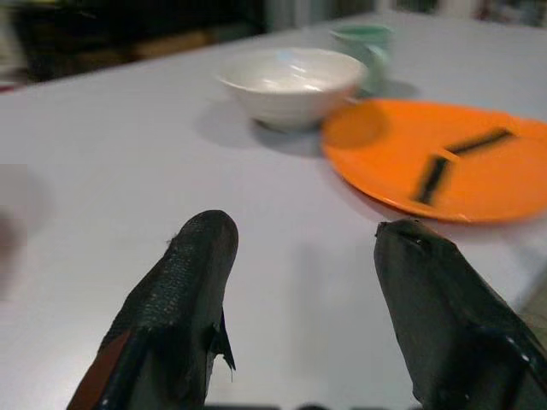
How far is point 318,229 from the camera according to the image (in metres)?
0.26

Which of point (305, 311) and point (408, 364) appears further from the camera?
point (305, 311)

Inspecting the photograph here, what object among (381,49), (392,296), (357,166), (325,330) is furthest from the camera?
(381,49)

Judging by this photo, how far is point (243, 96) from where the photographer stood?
0.34 metres

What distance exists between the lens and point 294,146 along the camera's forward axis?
14.42 inches

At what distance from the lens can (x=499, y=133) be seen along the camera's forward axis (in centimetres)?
35.9

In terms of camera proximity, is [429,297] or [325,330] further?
[325,330]

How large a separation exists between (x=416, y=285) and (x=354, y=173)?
0.24 metres

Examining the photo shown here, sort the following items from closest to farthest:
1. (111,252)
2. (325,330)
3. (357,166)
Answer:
(325,330) → (111,252) → (357,166)

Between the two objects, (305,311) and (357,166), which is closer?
(305,311)

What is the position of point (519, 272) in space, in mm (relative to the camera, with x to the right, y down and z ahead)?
(157, 44, 224)

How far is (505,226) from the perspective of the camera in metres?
0.25

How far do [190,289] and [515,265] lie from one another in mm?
241

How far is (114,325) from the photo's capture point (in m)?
0.06

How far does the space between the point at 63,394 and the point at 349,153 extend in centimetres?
28.6

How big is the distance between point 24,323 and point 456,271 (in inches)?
9.53

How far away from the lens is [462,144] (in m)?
0.35

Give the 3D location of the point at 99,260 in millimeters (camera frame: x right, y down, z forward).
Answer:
(-125, 40, 248)

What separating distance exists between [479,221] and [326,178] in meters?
0.13

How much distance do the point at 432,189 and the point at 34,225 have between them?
331 millimetres

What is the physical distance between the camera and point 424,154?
34.0cm

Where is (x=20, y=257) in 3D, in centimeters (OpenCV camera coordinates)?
(-18.8, 3.8, 25.5)

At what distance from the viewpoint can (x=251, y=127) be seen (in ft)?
1.33
